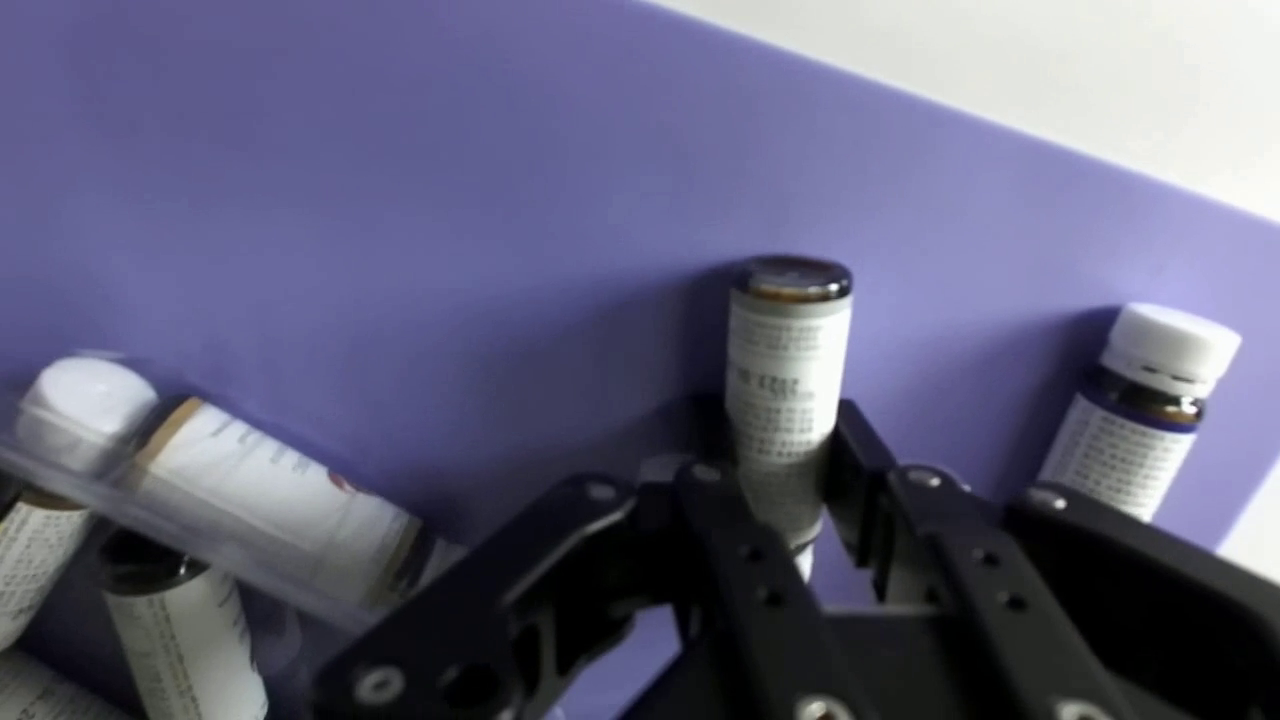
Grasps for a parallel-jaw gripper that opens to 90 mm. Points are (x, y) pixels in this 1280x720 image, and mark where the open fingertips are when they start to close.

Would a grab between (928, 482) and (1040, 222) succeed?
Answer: No

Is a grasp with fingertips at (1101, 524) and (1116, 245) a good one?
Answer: Yes

